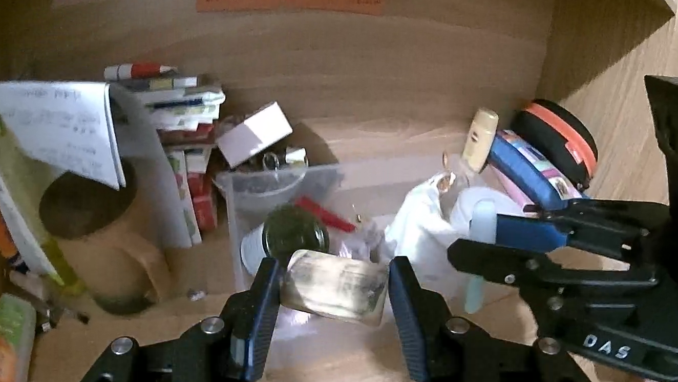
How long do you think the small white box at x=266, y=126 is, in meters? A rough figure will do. 0.07 m
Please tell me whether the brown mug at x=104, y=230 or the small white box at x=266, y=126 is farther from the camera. The small white box
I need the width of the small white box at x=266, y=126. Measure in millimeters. 34 mm
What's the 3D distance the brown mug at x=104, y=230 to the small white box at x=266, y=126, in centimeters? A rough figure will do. 18 cm
